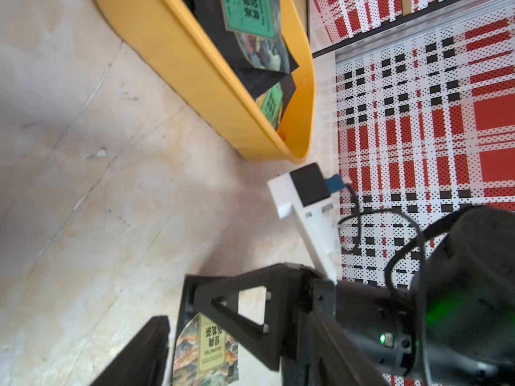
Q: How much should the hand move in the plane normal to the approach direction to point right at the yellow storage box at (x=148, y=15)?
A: left 5.3 cm, then up 11.4 cm
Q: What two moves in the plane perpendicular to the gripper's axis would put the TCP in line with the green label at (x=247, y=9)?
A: right 0.8 cm, then up 12.6 cm
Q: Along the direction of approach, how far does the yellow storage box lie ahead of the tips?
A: 10.7 cm
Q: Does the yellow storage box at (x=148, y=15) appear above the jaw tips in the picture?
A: yes
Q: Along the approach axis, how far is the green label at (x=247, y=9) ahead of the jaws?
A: 15.8 cm
